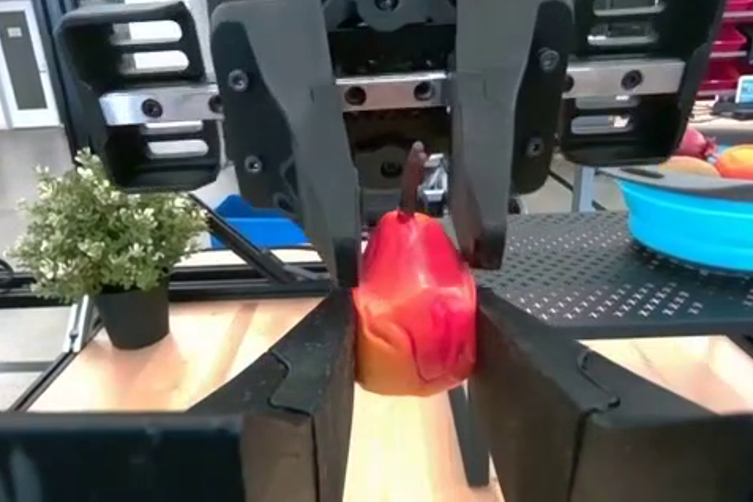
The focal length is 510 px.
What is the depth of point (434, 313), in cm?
9.3
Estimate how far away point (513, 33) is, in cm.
12.9
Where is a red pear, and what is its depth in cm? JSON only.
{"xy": [414, 318], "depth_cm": 9.2}
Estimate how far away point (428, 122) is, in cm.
16.5
